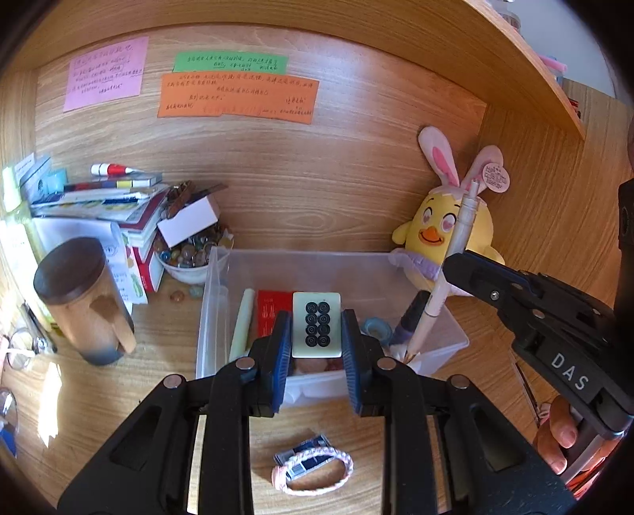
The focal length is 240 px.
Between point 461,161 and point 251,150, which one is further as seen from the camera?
point 461,161

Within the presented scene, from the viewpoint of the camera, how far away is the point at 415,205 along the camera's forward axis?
0.423 m

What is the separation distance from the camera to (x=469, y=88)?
269 millimetres

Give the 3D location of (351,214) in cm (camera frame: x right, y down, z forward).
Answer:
(5.8, -6.9, 40.2)

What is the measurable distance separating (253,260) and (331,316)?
17.2 cm

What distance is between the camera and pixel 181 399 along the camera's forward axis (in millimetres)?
58

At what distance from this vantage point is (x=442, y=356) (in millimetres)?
212

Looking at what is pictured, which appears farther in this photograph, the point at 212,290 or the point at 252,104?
the point at 252,104

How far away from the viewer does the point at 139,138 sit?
235 mm

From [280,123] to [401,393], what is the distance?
0.322 m

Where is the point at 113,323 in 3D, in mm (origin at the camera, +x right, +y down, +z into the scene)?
(-162, 54, 138)

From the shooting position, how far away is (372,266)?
327 millimetres

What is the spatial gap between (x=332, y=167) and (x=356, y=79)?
138mm

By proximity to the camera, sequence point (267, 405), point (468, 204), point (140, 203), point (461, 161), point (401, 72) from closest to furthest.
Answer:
point (267, 405) → point (468, 204) → point (140, 203) → point (401, 72) → point (461, 161)

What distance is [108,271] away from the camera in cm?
16.6

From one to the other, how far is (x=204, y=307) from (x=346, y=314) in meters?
0.132

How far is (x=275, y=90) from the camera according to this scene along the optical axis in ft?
0.840

